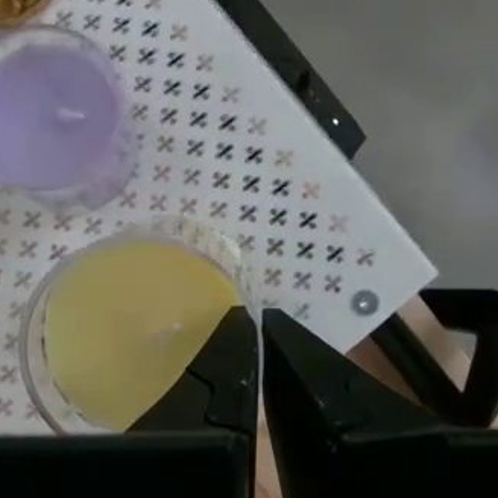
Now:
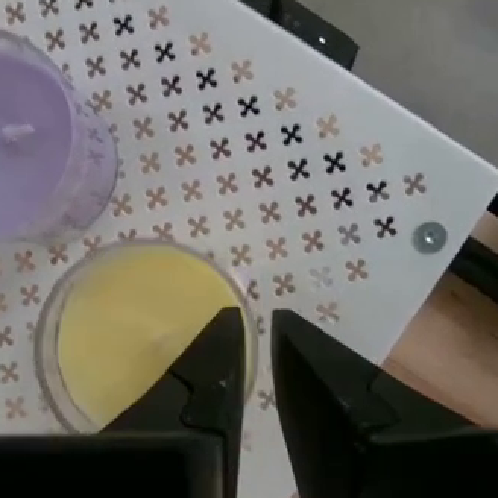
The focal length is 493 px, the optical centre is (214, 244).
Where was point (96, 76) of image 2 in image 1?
[140, 92]
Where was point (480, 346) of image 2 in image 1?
hidden
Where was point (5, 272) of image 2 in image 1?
[12, 223]
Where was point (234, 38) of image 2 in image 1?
[259, 99]
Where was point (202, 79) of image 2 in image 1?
[224, 122]
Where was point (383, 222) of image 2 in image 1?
[332, 279]
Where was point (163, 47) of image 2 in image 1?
[201, 88]
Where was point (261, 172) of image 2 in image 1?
[248, 209]
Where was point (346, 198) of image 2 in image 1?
[309, 251]
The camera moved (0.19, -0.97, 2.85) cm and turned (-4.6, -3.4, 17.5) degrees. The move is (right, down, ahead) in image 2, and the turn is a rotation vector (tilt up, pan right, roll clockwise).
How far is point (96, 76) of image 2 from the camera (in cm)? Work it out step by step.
Match in image 1: (140, 92)
Lens distortion: small
Corrected for the turn = (140, 92) rotated by (4.6, 3.4, -17.5) degrees = (119, 76)
Shift in x = 119 - 96 = 23 px
Pixels from centre = 119 - 214 = -95 px
Depth = (focal length · move right - pixels from centre · move ahead) / shift = (493 · 0.19 - (-95) · 2.85) / 23 = (93.67 - (-270.75)) / 23 = 364.42 / 23 = 15.8 cm
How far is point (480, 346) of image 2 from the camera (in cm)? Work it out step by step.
Match in image 1: hidden, so can't triangulate
Depth by eye ≈ 30.2 cm
